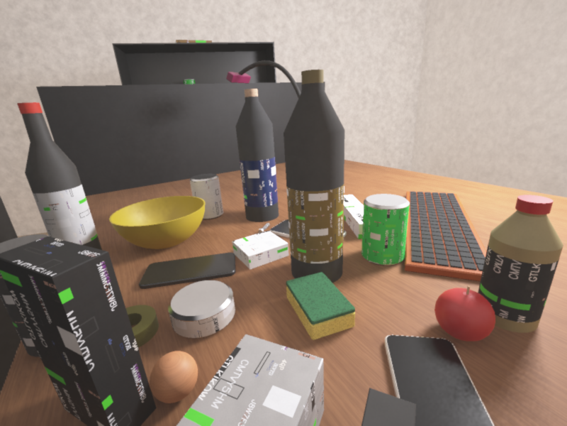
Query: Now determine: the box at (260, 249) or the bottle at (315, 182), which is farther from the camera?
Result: The box
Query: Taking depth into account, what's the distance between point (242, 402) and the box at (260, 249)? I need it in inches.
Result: About 12.4 inches
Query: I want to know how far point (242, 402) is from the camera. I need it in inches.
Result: About 8.3 inches
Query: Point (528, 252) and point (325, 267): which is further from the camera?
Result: Point (325, 267)
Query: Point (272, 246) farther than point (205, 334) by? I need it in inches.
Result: About 6.7 inches
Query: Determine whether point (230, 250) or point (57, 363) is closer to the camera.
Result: Point (57, 363)
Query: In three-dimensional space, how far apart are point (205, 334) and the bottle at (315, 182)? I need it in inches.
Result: About 9.6 inches
